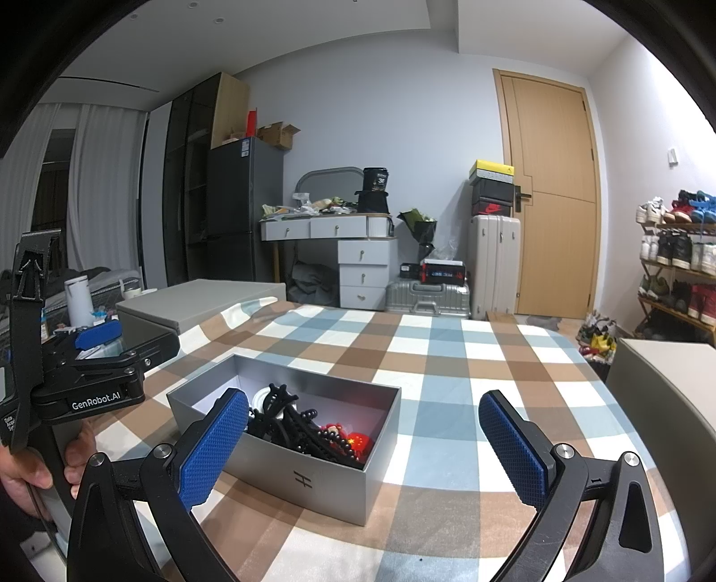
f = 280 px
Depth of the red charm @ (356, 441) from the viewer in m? 0.23 metres
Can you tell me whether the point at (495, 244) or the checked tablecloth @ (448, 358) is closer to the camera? the checked tablecloth @ (448, 358)
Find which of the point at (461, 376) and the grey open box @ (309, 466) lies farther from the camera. the point at (461, 376)
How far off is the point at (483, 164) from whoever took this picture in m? 1.43 metres
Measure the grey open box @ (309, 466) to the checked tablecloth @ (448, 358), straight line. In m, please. 0.30 metres
